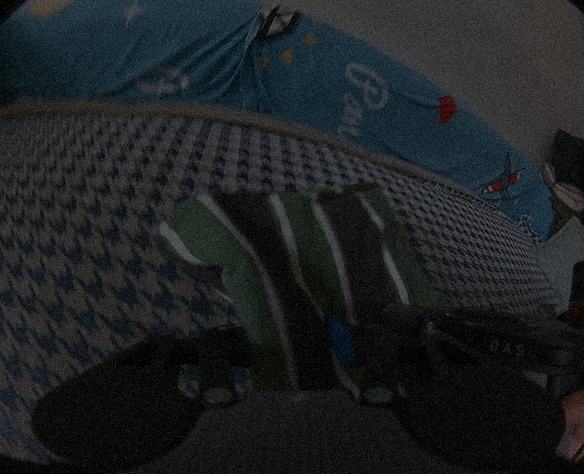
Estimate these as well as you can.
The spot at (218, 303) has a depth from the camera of 161 millimetres.
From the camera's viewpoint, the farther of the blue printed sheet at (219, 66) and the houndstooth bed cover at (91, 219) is the blue printed sheet.
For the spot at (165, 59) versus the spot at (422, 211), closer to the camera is the spot at (165, 59).
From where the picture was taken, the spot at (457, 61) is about 400 millimetres away.
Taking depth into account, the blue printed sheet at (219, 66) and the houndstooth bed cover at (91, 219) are 244 millimetres apart.
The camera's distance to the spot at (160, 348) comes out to 76 millimetres.
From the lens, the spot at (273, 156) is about 294 millimetres away.
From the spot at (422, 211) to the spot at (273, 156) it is 220 millimetres.
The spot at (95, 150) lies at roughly 197 millimetres from the camera.
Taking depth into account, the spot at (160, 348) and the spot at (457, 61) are 666 millimetres apart.
